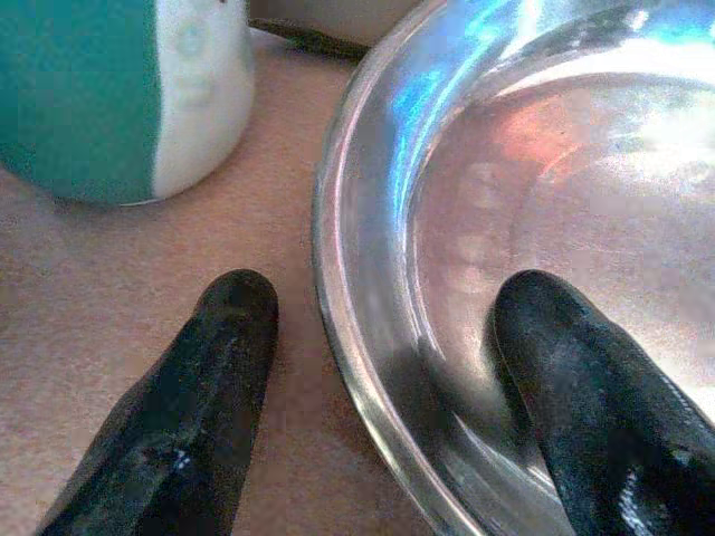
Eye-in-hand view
Give the 3D distance separating pixel x=225, y=415 and pixel x=404, y=447. Give it in inches. Answer in JSON. -> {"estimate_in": 1.1}
Give the 3D distance separating pixel x=457, y=304 and pixel x=479, y=251. Give it in inches. Answer in JSON. -> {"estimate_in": 0.7}
Give the 3D distance separating pixel x=562, y=322 and pixel x=440, y=509. Give it in inches. Answer in JSON. -> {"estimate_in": 1.5}
Quick sanity check: pixel x=457, y=304 more than 7 inches out from the camera? Answer in JSON. -> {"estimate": false}
I want to know how far pixel x=225, y=415 is from the camera. Give it in inches. Answer in JSON. -> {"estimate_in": 2.6}
distance from camera to pixel x=479, y=251 (inches)? Answer in JSON. -> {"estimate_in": 4.6}
Please identify which of pixel x=404, y=447 and pixel x=582, y=83 is nearest the camera. Answer in JSON. -> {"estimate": "pixel x=404, y=447"}
